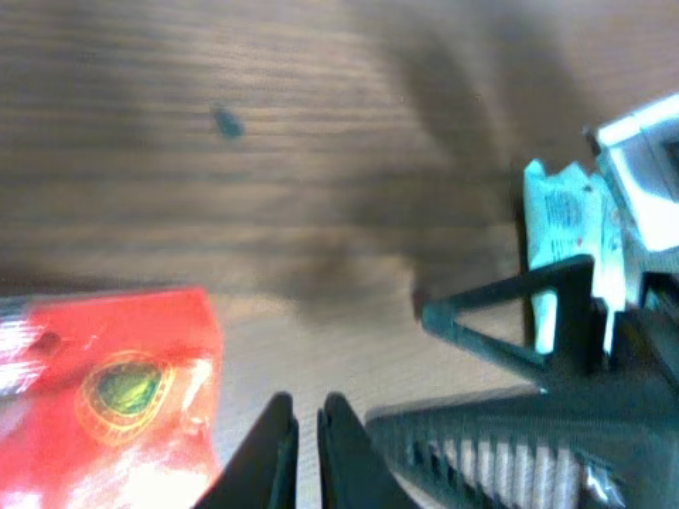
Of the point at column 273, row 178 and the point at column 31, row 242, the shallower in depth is the point at column 31, row 242.
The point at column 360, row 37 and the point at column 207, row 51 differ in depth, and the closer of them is the point at column 207, row 51.
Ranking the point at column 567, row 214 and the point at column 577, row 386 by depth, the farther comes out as the point at column 567, row 214.
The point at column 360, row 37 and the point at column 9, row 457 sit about 23 centimetres from each other.
